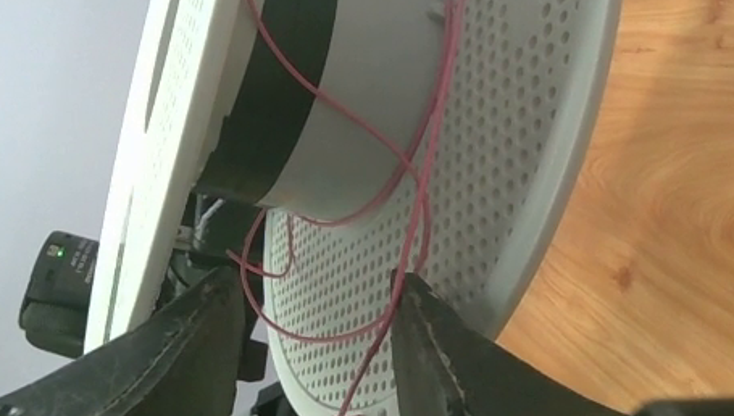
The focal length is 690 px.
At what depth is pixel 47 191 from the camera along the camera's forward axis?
2.315 ft

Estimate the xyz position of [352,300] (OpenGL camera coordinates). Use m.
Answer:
(-0.004, -0.025, -0.188)

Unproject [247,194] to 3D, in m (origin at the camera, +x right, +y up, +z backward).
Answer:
(-0.032, 0.004, -0.186)

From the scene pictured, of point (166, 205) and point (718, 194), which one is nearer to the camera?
point (166, 205)

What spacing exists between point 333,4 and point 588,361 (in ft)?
1.036

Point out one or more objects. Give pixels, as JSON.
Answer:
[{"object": "loose red wire", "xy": [450, 41]}]

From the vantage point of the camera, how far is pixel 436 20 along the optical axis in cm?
17.1

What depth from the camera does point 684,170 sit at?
0.382m

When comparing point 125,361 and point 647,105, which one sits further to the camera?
point 647,105

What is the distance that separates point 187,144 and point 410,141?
0.068 m

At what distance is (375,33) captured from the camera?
0.165m

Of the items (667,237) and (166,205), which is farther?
(667,237)

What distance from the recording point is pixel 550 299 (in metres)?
0.469

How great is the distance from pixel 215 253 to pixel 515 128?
7.40 inches

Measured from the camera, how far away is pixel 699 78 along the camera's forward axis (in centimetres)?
39.4

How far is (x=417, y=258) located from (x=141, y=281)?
6.3cm

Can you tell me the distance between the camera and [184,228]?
11.83 inches

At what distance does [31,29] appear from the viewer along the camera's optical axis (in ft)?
2.185
